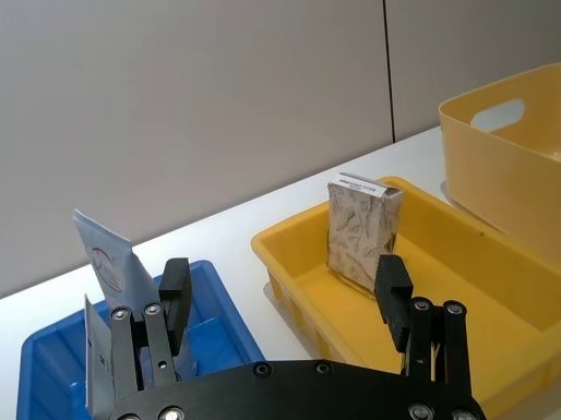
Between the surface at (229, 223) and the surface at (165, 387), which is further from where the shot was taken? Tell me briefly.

The more distant is the surface at (229, 223).

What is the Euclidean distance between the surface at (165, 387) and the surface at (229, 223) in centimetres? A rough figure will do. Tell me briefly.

About 47cm.

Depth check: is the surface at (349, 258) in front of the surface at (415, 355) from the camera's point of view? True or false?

False

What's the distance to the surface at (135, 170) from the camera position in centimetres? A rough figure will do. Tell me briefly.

About 52cm from the camera.

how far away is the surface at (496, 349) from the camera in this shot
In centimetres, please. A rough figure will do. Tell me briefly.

Roughly 35cm.

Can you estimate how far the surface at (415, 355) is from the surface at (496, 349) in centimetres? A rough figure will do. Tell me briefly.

Close to 26cm.

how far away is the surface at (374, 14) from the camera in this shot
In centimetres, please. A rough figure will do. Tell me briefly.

I'd estimate 59cm.

